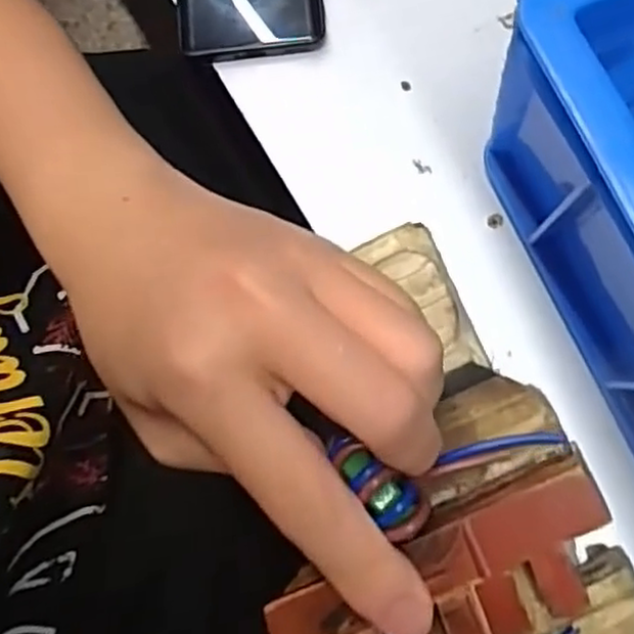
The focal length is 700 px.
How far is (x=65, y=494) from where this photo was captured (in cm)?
43.6

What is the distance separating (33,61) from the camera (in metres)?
0.281

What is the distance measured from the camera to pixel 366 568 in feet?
0.654

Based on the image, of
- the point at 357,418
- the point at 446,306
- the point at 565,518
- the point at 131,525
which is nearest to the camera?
the point at 357,418

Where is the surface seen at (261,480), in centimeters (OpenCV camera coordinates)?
(-1.3, 3.8, 19.4)

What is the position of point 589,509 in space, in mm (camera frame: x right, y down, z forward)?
(75, 50, 206)

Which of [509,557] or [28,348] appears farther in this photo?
[28,348]

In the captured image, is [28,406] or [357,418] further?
[28,406]

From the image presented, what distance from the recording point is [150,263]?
216 millimetres

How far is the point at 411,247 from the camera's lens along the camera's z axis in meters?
0.265

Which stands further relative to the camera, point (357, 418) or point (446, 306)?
point (446, 306)

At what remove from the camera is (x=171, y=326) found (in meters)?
0.195

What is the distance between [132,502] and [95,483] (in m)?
0.025

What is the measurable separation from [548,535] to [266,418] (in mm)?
85

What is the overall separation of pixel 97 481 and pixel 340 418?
29.6cm

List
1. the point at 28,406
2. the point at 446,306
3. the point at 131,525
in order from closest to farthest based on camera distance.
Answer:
1. the point at 446,306
2. the point at 28,406
3. the point at 131,525

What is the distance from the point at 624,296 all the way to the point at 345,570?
0.542ft

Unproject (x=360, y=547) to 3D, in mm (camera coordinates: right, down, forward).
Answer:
(12, 55, 199)

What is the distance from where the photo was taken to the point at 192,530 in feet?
1.535

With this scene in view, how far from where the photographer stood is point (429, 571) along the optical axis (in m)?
0.214

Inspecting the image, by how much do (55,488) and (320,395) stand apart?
0.290 m

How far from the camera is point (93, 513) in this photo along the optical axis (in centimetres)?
44.6

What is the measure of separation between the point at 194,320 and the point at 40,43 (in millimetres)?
172
